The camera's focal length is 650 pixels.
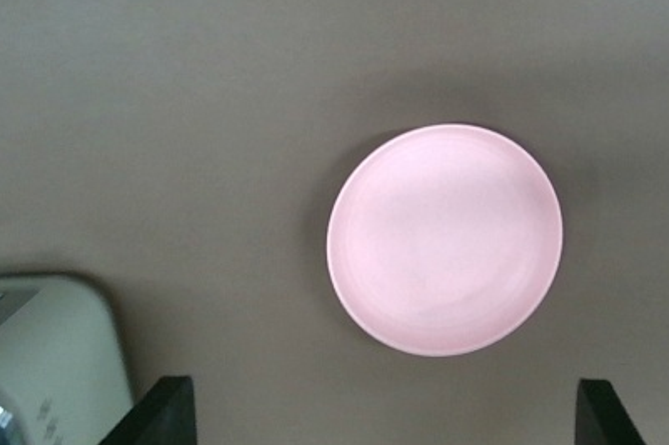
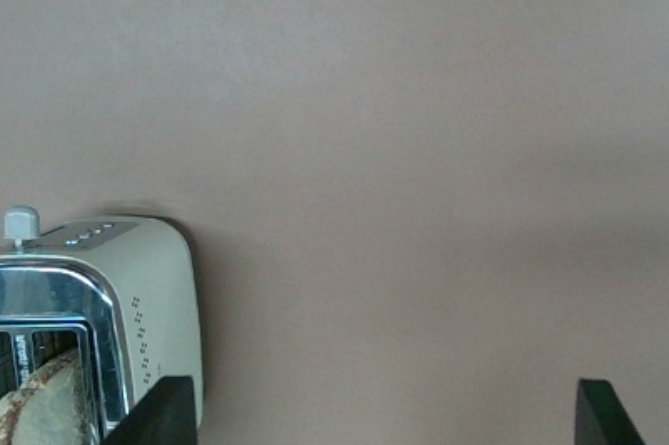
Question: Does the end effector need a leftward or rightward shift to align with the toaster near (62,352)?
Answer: left

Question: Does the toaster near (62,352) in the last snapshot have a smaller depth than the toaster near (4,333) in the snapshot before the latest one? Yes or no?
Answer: no

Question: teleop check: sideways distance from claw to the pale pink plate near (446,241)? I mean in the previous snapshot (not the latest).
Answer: 2.7cm right

